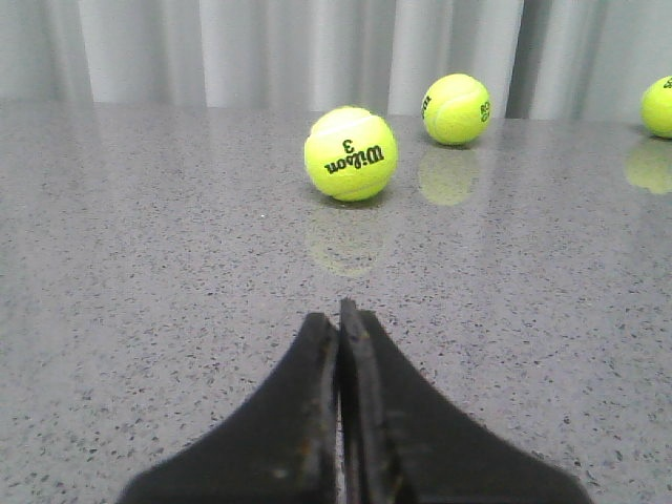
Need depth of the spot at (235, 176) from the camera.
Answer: 17 inches
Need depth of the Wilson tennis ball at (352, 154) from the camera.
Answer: 14 inches
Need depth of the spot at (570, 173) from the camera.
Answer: 18 inches
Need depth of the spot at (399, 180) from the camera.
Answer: 17 inches
